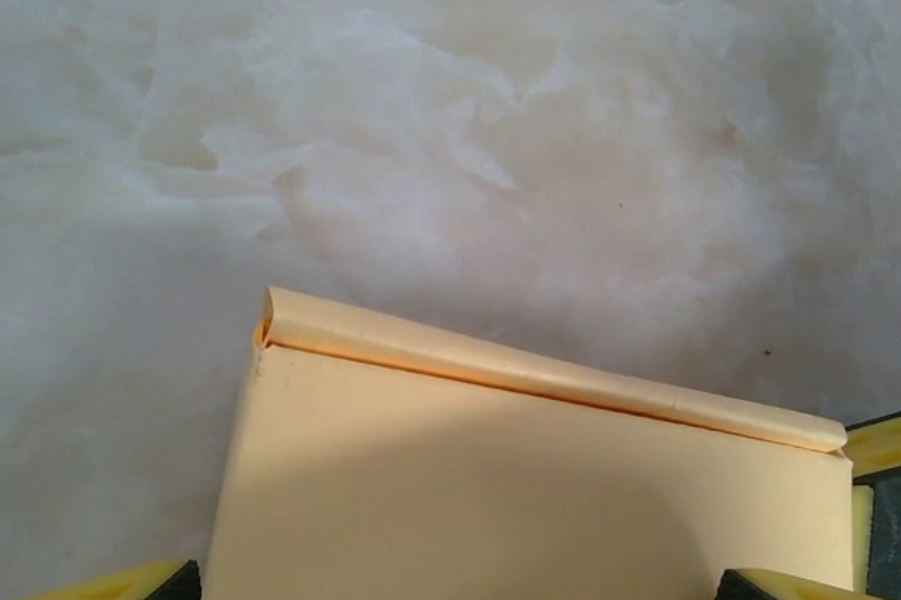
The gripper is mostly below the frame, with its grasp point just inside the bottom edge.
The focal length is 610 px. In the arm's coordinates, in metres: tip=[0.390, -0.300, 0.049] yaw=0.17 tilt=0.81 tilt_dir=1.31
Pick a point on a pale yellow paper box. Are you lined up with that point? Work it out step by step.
Pale yellow paper box: pixel (517, 524)
Where the gripper would land if it went straight down: (464, 596)
Offset right in the picture ≈ 0.003 m
Offset up in the picture ≈ 0.011 m
Picture right, in the arm's axes = (cos(yaw), sin(yaw)) = (cos(0.17), sin(0.17)) = (0.986, 0.169)
Picture up, in the arm's axes = (-sin(yaw), cos(yaw)) = (-0.169, 0.986)
Move = offset right × picture right + offset up × picture up = 0.003 × (0.986, 0.169) + 0.011 × (-0.169, 0.986) = (0.001, 0.011) m
Target = tip + move = (0.390, -0.300) + (0.001, 0.011) = (0.391, -0.289) m
Distance to move = √(0.001² + 0.011²) = 0.011 m
Lined up (within 0.02 m)? 0.011 < 0.02, so yes
